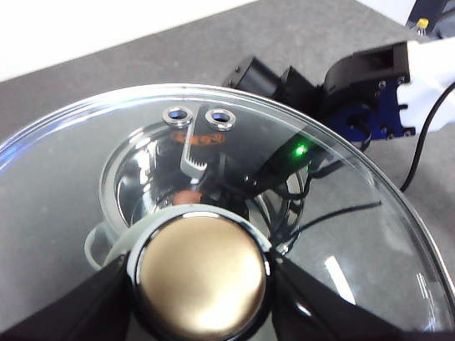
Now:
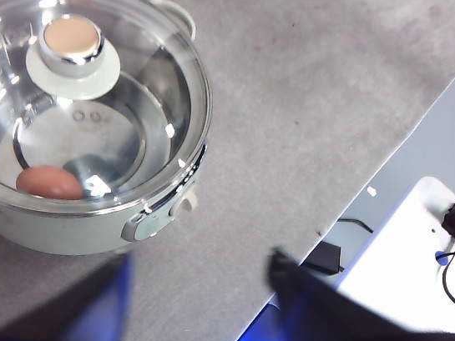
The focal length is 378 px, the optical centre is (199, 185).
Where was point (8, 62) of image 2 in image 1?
[157, 163]
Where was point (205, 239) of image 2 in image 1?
hidden
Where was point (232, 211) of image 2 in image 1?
hidden
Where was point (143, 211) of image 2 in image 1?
hidden
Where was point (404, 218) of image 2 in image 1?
out of view
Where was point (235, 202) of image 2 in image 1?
hidden
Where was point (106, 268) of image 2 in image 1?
on the gripper
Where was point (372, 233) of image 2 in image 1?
out of view
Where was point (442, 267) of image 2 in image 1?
out of view
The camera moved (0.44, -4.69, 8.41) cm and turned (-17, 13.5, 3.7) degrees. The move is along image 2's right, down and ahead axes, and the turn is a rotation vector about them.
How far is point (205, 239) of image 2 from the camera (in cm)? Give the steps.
In image 1: hidden, so can't triangulate
Depth by eye ≈ 44.9 cm
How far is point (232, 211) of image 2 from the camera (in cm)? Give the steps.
In image 1: hidden, so can't triangulate
Depth by eye ≈ 47.1 cm
